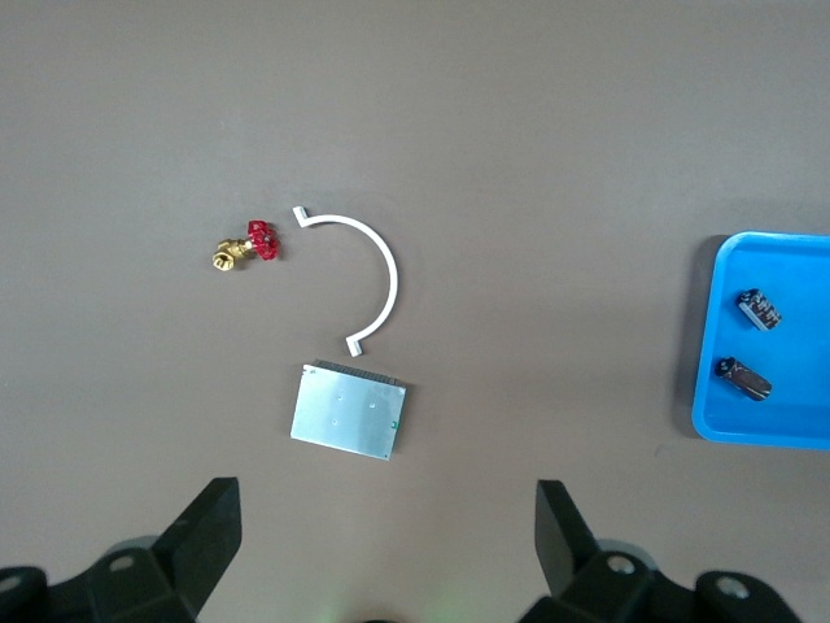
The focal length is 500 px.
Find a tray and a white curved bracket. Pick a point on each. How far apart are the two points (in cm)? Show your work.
Tray: pixel (785, 265), depth ≈ 62.3 cm
White curved bracket: pixel (304, 219), depth ≈ 62.6 cm
Gap in the image plane ≈ 60.4 cm
Depth gap = 62.6 - 62.3 = 0.3 cm
Total distance = √(gap in the image plane² + depth gap²) = √(60.4² + 0.3²) = 60.4 cm
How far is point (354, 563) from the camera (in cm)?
69.8
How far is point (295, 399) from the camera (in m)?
0.668
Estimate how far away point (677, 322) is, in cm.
64.0
